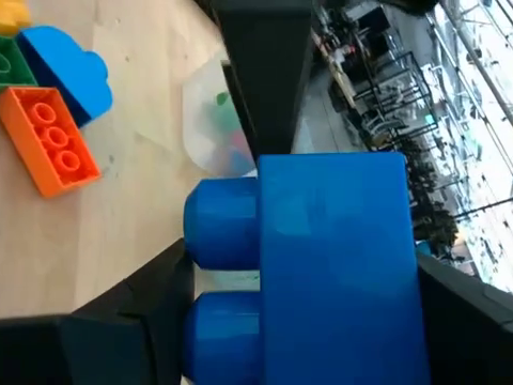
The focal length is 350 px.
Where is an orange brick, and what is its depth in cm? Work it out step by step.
Position in the image: (30, 107)
Edges: (20, 88), (72, 188)
Size in pixels = sqrt((72 - 20)^2 + (188 - 88)^2) = 113 px
Real size ≈ 6.4 cm
Depth = focal length * real size / size in pixels = 350 * 6.4 / 113 = 19.8 cm
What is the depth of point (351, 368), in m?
0.074
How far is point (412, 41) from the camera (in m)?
4.578
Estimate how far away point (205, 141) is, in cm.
36.5
